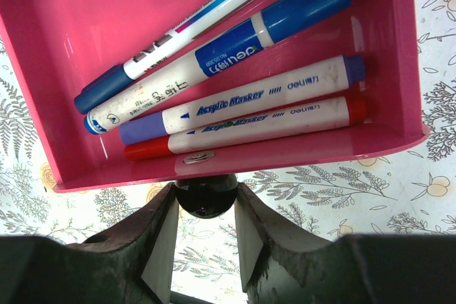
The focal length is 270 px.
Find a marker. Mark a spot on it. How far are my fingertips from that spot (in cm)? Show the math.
Where the fingertips would meet: at (206, 188), depth: about 14.9 cm
Marker: at (291, 15), depth: about 10.5 cm
Ahead = object depth - fingertip depth = 10.5 - 14.9 = -4.4 cm
Right of the fingertips: about 3.3 cm
Down from the fingertips: about -7.2 cm
Straight-line distance = sqrt(ahead^2 + right^2 + down^2) = sqrt((-4.4)^2 + 3.3^2 + (-7.2)^2) = 9.1 cm
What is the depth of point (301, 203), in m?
0.218
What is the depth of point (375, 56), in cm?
10.6
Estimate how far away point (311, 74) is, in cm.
11.6
